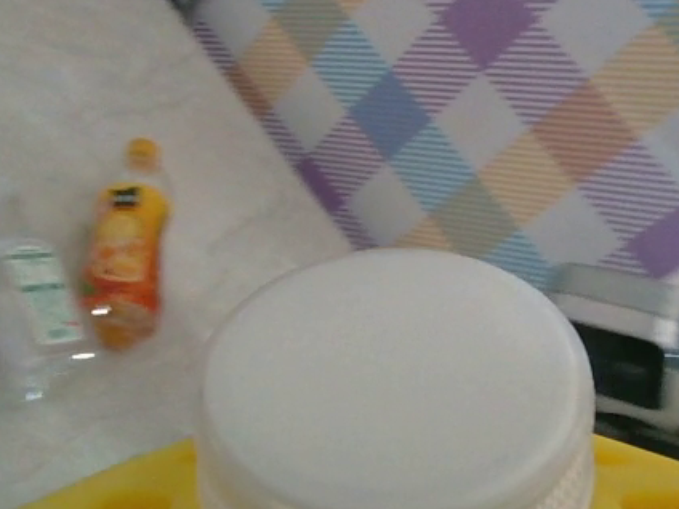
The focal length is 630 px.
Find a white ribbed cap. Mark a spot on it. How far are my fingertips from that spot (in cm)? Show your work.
Where the fingertips would meet: at (398, 460), depth ≈ 9.3 cm
White ribbed cap: at (396, 397), depth ≈ 5.9 cm
Forward = object depth − fingertip depth = 5.9 − 9.3 = -3.4 cm
Right of the fingertips ≈ 0.0 cm
Down from the fingertips ≈ -1.9 cm
Straight-line distance = √(forward² + right² + down²) = √((-3.4)² + 0.0² + (-1.9)²) = 3.9 cm
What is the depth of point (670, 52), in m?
0.66
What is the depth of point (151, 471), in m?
0.07
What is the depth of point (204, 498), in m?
0.06
